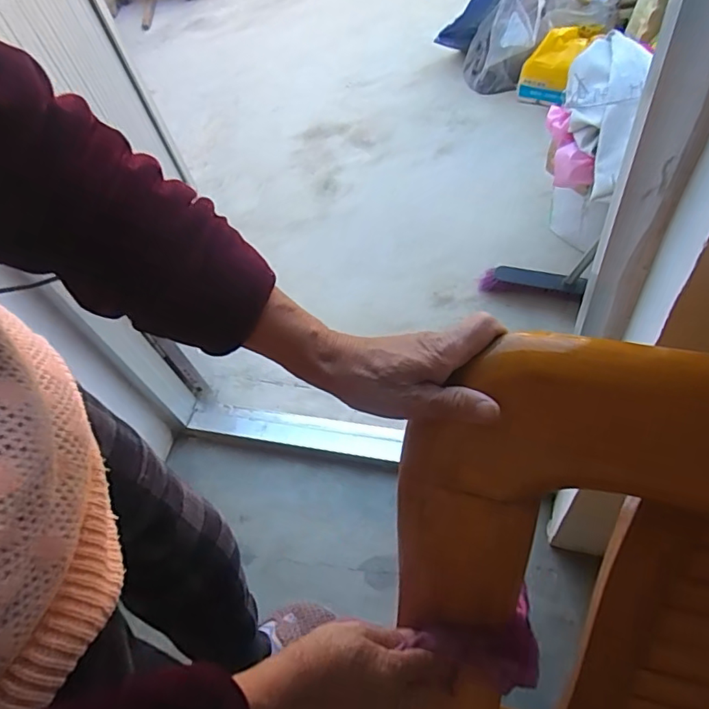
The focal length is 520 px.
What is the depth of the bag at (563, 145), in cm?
124.8
